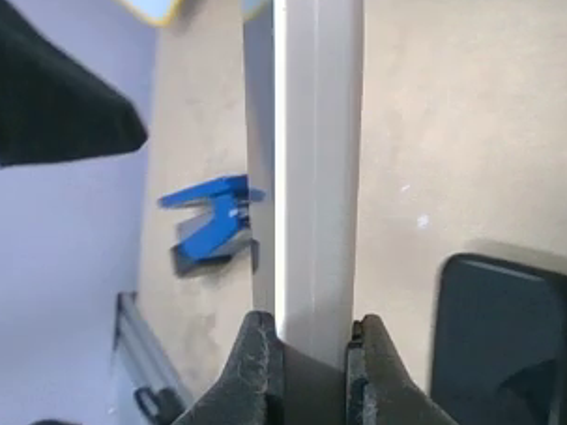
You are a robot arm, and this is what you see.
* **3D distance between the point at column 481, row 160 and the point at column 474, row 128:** 1.4 cm
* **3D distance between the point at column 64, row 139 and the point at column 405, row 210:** 17.3 cm
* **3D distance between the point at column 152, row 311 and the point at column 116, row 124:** 57.3 cm
